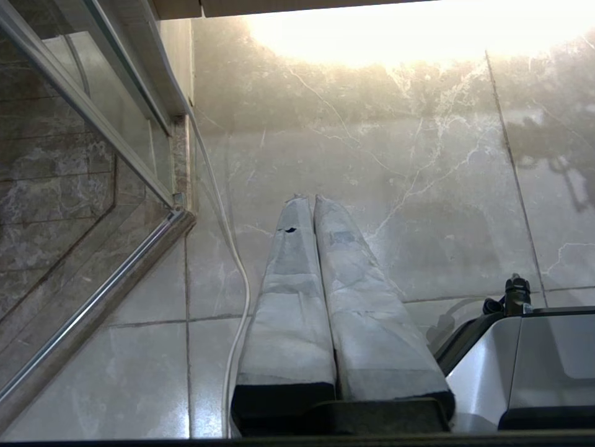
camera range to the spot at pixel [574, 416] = 38.3 centimetres
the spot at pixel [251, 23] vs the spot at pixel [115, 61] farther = the spot at pixel [251, 23]
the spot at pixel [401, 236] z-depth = 62.7 centimetres
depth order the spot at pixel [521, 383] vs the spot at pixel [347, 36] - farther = the spot at pixel [347, 36]
